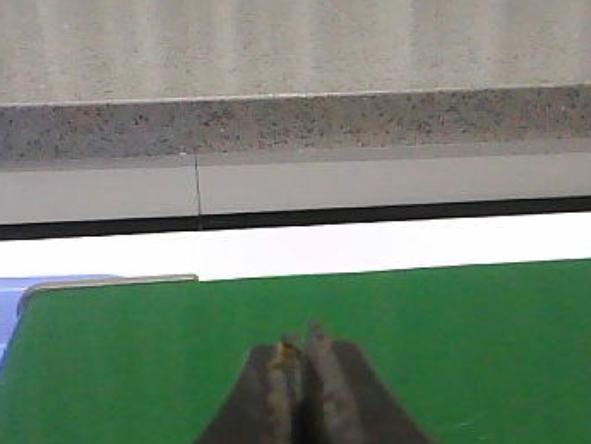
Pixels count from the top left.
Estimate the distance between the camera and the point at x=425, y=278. 374 millimetres
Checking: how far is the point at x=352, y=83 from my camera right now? 538 millimetres
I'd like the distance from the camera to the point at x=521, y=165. 555 millimetres
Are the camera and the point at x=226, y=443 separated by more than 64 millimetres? yes
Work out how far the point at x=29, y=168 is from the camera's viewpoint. 528 millimetres
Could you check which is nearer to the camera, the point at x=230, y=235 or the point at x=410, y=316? the point at x=410, y=316
